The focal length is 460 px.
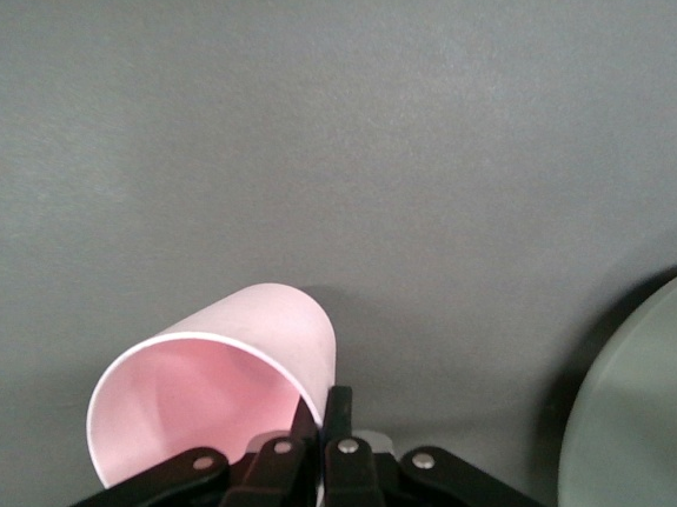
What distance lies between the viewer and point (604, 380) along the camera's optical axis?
0.680 ft

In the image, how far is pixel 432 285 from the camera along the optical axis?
23.6 centimetres

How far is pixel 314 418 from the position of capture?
0.136 m

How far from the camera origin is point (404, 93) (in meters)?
0.232

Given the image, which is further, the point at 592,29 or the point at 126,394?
the point at 592,29

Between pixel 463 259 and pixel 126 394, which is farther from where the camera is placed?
pixel 463 259

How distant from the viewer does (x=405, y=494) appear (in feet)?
0.346

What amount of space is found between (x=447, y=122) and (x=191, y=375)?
0.171m

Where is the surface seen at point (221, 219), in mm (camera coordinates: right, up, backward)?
(-59, 17, -230)

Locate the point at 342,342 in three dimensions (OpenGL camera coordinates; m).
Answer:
(0.002, -0.046, -0.235)

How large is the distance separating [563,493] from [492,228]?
13.5 centimetres

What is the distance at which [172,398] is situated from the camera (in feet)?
0.549

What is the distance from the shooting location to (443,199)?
23.5 centimetres

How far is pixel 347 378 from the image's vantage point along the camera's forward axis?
0.774ft

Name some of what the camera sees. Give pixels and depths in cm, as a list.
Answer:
- pink cup [220,381]: 19.4 cm

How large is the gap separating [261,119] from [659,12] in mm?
216

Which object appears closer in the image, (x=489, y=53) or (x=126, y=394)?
(x=126, y=394)

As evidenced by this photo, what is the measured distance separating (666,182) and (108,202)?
29.1cm
